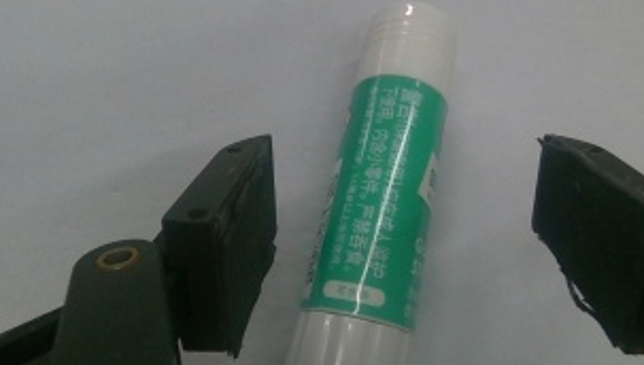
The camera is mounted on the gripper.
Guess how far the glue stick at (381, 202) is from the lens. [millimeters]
96 mm from the camera.

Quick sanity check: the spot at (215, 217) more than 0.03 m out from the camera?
yep

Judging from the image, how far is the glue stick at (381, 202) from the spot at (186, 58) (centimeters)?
About 7.5 cm apart.

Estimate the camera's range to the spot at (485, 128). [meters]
The camera is 0.133 m from the spot at (485, 128).

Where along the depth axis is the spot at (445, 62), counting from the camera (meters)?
Approximately 0.115 m.

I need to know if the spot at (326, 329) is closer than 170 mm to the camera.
yep

